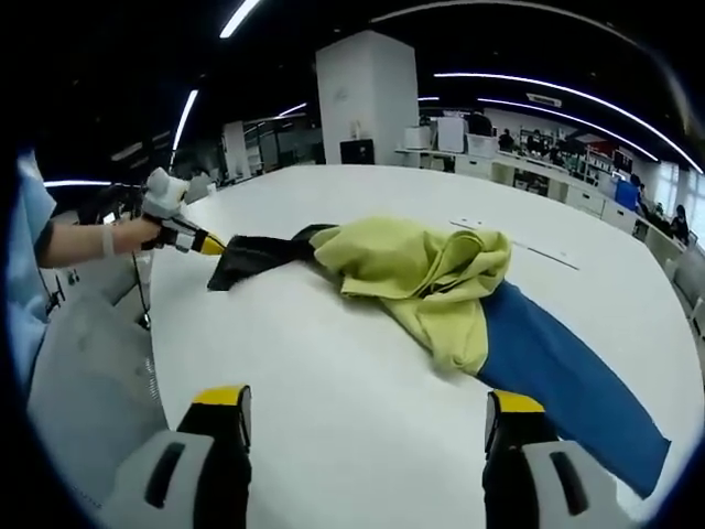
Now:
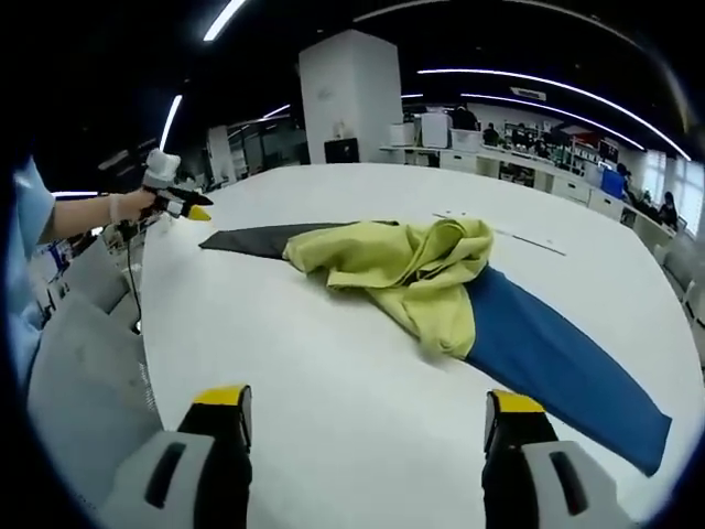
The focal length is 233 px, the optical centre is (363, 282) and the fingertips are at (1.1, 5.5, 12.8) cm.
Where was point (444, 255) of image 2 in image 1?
[460, 268]
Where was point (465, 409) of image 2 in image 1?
[473, 425]
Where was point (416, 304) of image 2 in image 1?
[431, 317]
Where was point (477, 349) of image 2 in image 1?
[489, 366]
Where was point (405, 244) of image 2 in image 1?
[422, 254]
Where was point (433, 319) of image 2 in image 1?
[447, 333]
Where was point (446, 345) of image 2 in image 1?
[459, 361]
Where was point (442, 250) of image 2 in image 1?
[458, 263]
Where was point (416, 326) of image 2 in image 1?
[430, 339]
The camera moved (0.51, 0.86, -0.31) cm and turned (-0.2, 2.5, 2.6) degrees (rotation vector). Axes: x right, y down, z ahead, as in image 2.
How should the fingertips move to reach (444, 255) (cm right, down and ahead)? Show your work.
Match in image 1: (460, 268)
Lens distortion: small
Corrected for the turn = (460, 268) rotated by (0.2, -2.5, -2.6) degrees = (448, 263)
Disparity in y = 263 − 255 = 8 px, too small to triangulate
Depth ≈ 25.2 cm
Right of the camera ≈ 9.1 cm
Down from the camera ≈ -3.1 cm
From the fingertips = (right, down, depth) − fingertips = (9.1, -3.1, 25.2) − (1.1, 5.5, 12.8) = (8.0, -8.6, 12.4) cm
Would closing now pinch that exact spot? no
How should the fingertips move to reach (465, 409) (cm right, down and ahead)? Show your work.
Match in image 1: (473, 425)
Lens distortion: too large to triangulate
Depth ≈ 15.0 cm
Right of the camera ≈ 7.9 cm
Down from the camera ≈ 9.9 cm
From the fingertips = (right, down, depth) − fingertips = (7.9, 9.9, 15.0) − (1.1, 5.5, 12.8) = (6.8, 4.4, 2.2) cm
Would closing now pinch that exact spot? no
